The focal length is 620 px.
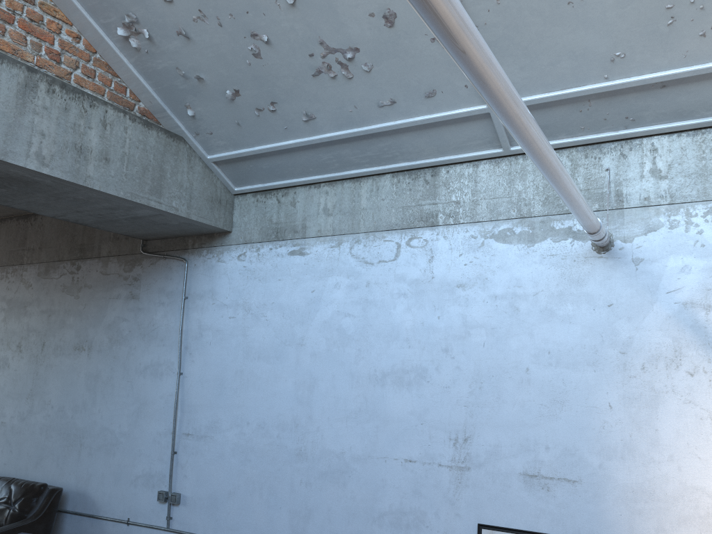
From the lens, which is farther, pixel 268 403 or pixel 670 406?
pixel 268 403

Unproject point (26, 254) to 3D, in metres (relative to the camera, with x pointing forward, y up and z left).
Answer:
(7.07, 0.15, 3.78)

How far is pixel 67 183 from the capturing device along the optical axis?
4.23m

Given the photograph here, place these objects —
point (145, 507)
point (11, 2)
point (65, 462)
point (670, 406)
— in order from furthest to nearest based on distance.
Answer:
point (65, 462) > point (145, 507) > point (11, 2) > point (670, 406)

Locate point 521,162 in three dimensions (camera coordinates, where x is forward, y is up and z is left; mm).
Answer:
(4413, 749, -1182)

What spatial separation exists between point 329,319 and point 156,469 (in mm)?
2237

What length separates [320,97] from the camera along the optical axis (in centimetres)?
444

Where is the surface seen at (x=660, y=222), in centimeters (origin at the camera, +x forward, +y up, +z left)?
(392, 28, -193)

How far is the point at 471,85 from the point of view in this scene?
4042mm

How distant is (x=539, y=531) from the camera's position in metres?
3.97

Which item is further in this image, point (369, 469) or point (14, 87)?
point (369, 469)

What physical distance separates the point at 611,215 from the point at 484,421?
1627 mm

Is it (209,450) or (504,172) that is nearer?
(504,172)

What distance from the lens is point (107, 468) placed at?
5.92 meters

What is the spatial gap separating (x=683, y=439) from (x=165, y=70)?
428 cm

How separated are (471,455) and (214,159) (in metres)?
3.17

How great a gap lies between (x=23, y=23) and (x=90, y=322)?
127 inches

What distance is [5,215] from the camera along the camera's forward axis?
23.8ft

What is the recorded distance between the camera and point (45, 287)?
680 cm

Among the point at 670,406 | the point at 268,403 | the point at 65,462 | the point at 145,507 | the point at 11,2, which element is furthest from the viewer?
the point at 65,462

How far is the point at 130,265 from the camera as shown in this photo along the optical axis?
6.20m

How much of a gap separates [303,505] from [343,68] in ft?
10.8

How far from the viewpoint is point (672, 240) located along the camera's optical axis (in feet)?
12.7
